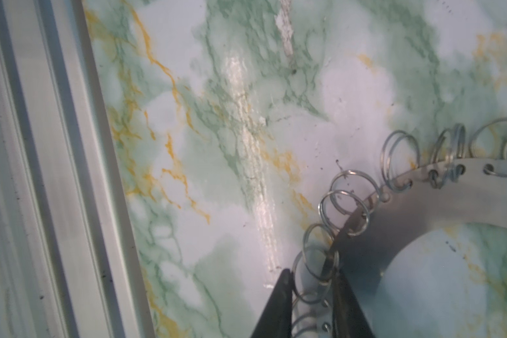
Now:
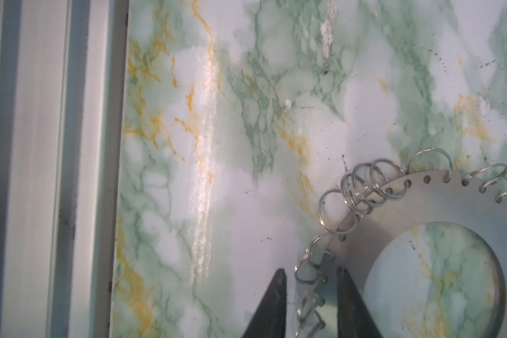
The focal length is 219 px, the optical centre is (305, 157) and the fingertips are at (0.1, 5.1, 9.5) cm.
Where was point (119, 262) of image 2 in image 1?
[154, 311]
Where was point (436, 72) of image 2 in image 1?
[436, 18]
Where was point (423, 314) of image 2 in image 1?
[484, 326]
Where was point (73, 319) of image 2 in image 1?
out of view
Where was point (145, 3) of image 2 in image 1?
[109, 68]
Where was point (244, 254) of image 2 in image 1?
[257, 287]
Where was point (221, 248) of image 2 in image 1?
[235, 285]
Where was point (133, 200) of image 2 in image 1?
[149, 254]
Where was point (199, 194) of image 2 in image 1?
[202, 236]
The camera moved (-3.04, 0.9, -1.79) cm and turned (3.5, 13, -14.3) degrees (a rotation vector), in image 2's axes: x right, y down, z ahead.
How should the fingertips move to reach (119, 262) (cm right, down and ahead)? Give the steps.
In image 1: (154, 311)
Lens distortion: small
With the camera's turn undone = (154, 311) rotated by (-3.5, -13, 14.3) degrees = (4, 312)
Shift in x = 4 - 119 = -115 px
Pixels from centre = 4 - 305 = -301 px
Depth = (focal length * move right - pixels from centre * move ahead) / shift = (219 * (-3.04) - (-301) * (-1.79)) / (-115) = (-665.76 - 538.79) / (-115) = -1204.55 / (-115) = 10.5 cm
Right of the camera ~ -9.0 cm
Down from the camera ~ 4.7 cm
From the fingertips = (right, down, depth) - fingertips = (-9.0, 4.7, 10.5) - (0.1, 5.1, 9.5) = (-9.1, -0.4, 1.0) cm
Between the fingers? no
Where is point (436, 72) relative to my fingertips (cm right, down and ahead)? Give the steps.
In image 1: (436, 18)
Lens distortion: small
With the camera's turn undone = (436, 18) rotated by (-3.5, -13, 14.3) degrees = (397, 75)
Shift in x = 397 - 436 = -39 px
Pixels from centre = 397 - 305 = 92 px
Depth = (focal length * move right - pixels from centre * move ahead) / shift = (219 * (-3.04) - 92 * (-1.79)) / (-39) = (-665.76 - (-164.68)) / (-39) = -501.08 / (-39) = 12.8 cm
Right of the camera ~ 7.6 cm
Down from the camera ~ -4.6 cm
From the fingertips = (right, down, depth) - fingertips = (7.6, -4.6, 12.8) - (0.1, 5.1, 9.5) = (7.5, -9.7, 3.3) cm
Between the fingers? no
